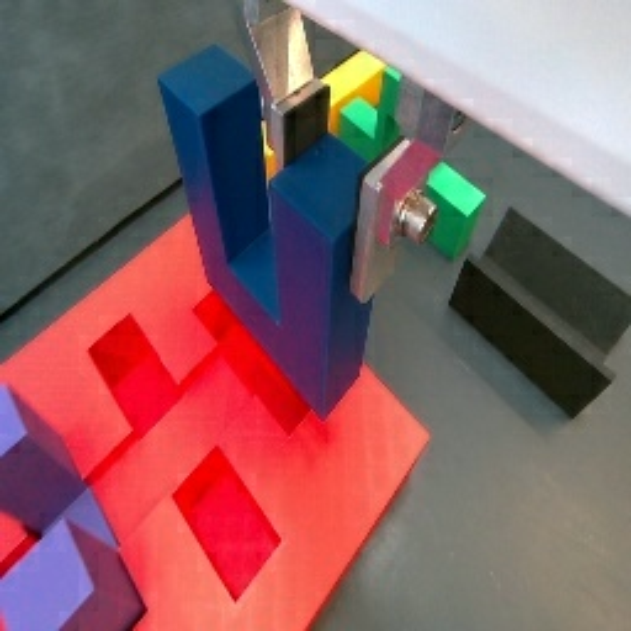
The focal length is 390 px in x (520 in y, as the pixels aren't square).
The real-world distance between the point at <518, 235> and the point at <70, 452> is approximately 379 mm.
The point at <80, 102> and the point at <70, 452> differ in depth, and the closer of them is the point at <70, 452>.
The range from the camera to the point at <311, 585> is 207 mm.
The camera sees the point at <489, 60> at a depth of 60 mm.
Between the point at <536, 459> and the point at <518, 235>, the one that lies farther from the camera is the point at <518, 235>.
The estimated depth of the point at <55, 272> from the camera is 364 mm.
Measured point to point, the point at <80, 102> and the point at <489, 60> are 404 mm apart.
